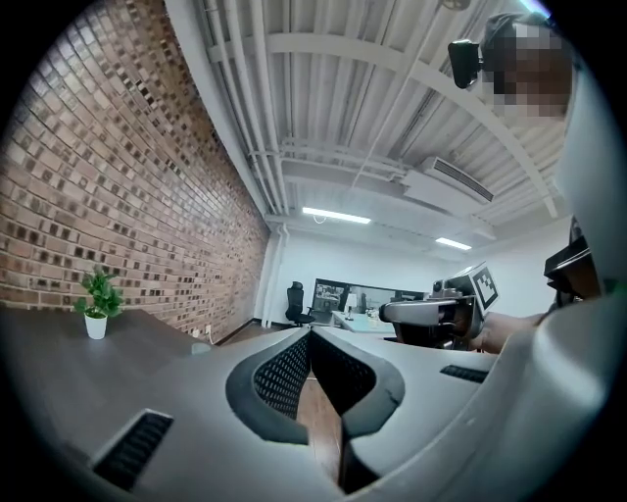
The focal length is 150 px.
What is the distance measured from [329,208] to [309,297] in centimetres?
214.8

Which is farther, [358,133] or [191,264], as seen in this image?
[358,133]

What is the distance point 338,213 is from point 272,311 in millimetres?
2623

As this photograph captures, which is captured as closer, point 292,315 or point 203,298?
point 203,298

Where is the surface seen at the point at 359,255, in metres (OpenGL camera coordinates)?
(1.234, -0.131, -3.849)

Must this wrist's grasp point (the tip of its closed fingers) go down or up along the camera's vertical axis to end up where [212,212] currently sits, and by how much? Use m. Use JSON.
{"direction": "up", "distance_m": 0.455}

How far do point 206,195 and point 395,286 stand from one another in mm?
4479

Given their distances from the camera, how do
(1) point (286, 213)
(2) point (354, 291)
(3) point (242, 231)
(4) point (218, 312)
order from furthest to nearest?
(2) point (354, 291)
(1) point (286, 213)
(3) point (242, 231)
(4) point (218, 312)

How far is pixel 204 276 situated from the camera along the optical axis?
1387mm

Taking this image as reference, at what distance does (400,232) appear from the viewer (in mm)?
3340

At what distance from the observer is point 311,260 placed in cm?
366.6

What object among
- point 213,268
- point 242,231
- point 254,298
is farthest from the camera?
point 254,298

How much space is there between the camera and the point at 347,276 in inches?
146.81

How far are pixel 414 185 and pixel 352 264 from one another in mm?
2475

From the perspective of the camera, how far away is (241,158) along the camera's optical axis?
1.609 metres

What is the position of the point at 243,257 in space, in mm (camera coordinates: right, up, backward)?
(-1179, -117, -2377)

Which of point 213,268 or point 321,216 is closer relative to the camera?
point 213,268

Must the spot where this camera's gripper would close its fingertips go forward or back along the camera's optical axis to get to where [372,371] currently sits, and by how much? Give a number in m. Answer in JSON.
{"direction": "back", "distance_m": 0.062}

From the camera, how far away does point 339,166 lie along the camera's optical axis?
5.453ft

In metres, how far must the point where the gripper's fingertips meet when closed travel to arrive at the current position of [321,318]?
3.718

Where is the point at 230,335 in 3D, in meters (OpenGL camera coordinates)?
(-1.393, -1.450, -2.121)

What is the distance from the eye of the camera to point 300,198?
3050 millimetres

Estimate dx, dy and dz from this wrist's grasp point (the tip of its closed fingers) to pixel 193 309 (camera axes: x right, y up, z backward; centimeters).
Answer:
(-123.4, -55.2, -111.0)

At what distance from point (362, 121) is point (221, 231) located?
2.077 metres

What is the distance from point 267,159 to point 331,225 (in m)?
1.932

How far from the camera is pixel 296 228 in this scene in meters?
3.354

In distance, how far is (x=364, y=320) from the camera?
80.12 inches
